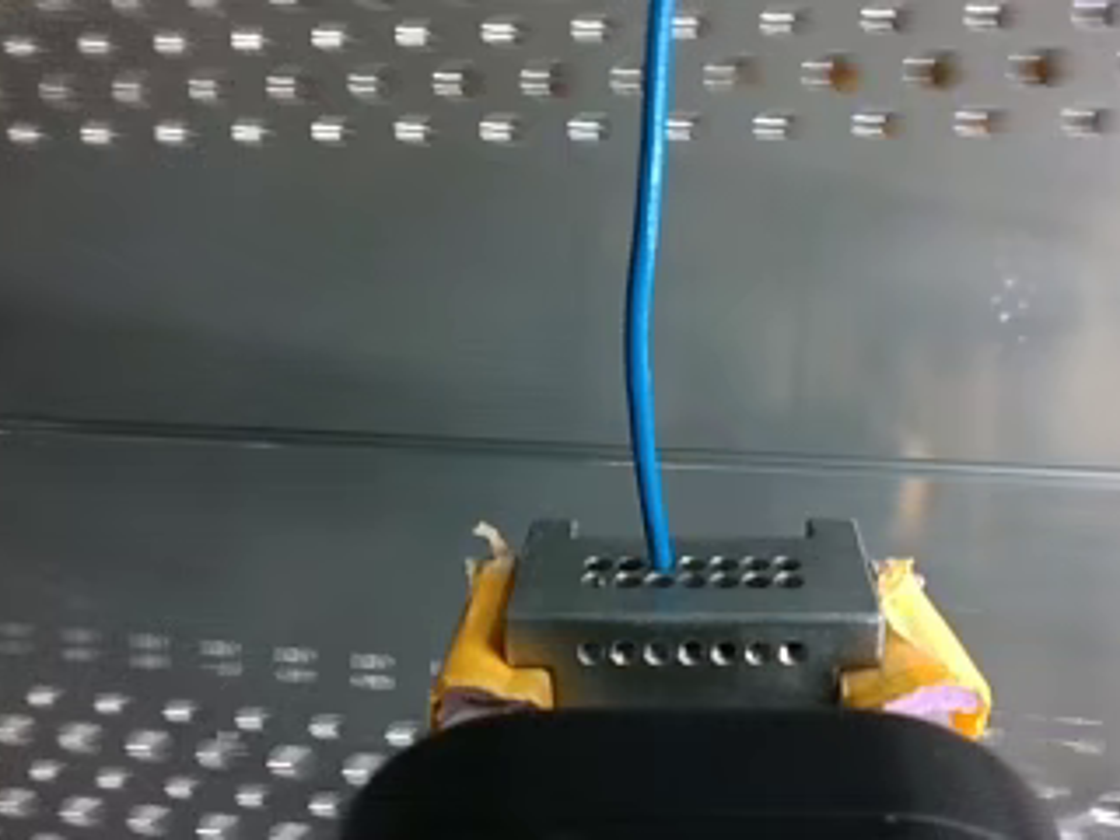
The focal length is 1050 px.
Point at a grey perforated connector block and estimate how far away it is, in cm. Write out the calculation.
Position in the image: (733, 631)
Endpoints: (509, 614), (876, 614)
Apparent size = 876 - 509 = 367 px
Physical size ≈ 4.0 cm
Depth = focal length * physical size / apparent size = 1050 * 4.0 / 367 = 11.4 cm
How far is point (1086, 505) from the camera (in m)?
0.215
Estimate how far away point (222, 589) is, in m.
0.257
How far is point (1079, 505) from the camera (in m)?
0.215
